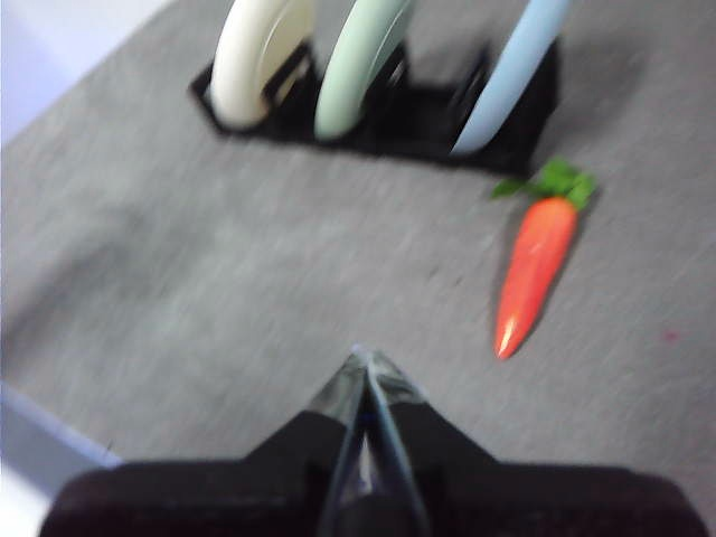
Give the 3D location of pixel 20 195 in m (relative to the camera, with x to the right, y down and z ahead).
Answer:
(-0.476, -0.099, 0.696)

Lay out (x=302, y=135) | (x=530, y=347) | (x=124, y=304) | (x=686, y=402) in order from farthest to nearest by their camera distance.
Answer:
1. (x=302, y=135)
2. (x=124, y=304)
3. (x=530, y=347)
4. (x=686, y=402)

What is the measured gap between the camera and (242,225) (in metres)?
0.546

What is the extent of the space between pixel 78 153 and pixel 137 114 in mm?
99

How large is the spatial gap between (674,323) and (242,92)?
44.6 cm

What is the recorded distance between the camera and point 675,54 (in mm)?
524

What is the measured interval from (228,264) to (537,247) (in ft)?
0.987

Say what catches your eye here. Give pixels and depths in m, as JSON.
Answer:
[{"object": "orange carrot", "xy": [536, 270], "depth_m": 0.390}, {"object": "green plate", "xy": [360, 68], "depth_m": 0.446}, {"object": "black plate rack", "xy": [413, 116], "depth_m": 0.565}]

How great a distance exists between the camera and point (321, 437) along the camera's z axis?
8.6 cm

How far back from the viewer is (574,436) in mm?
340

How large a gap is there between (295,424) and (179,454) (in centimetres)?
36.4

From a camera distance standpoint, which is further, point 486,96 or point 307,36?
point 307,36

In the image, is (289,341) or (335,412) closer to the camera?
(335,412)

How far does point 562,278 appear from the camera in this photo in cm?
41.1

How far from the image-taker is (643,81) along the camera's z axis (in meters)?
0.513

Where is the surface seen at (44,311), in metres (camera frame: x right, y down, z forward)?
(-0.347, 0.048, 0.545)

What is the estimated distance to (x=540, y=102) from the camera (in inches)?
18.72

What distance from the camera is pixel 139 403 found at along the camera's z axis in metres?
0.444
